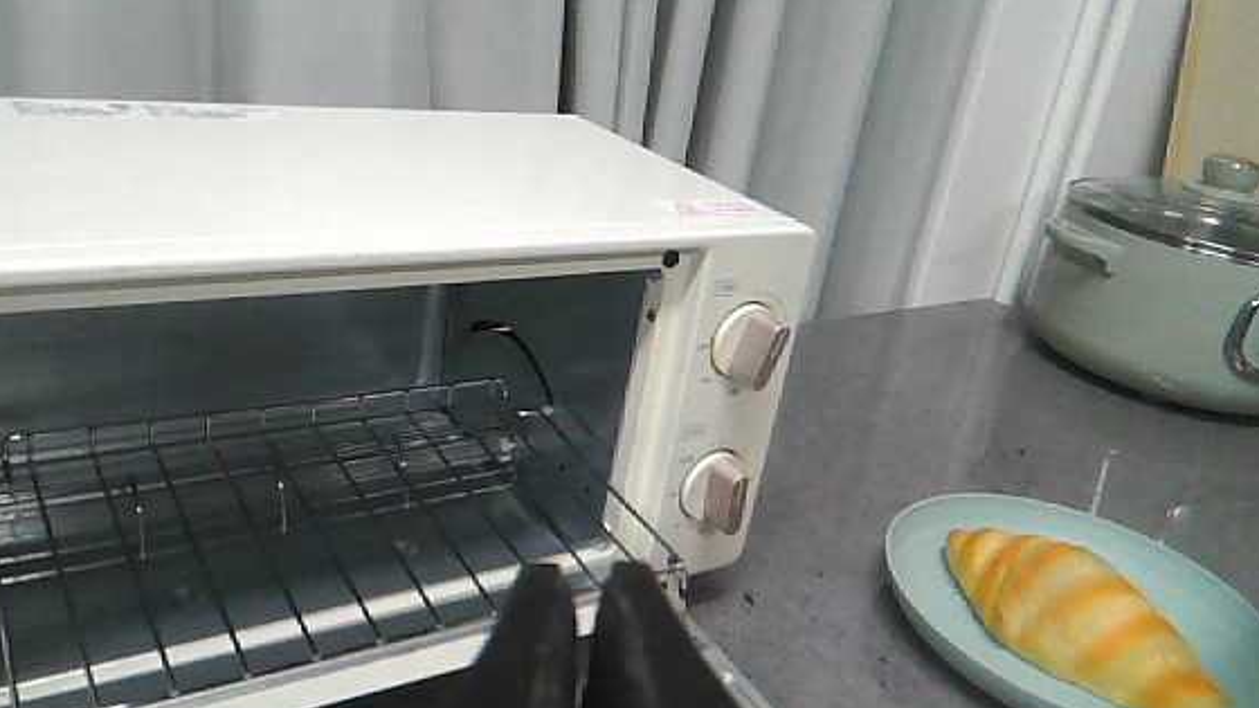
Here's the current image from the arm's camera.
**Question:** How wide is the bread at (1051, 598), for grasping purposes?
A. 3.1 cm
B. 10.8 cm
C. 5.8 cm
**Answer:** C.

**Question:** If you stretched a string from the pale green plate at (1242, 648) straight to the bread at (1051, 598), how long would it be?
A. 12.2 cm
B. 6.6 cm
C. 42.2 cm
D. 22.7 cm
**Answer:** A.

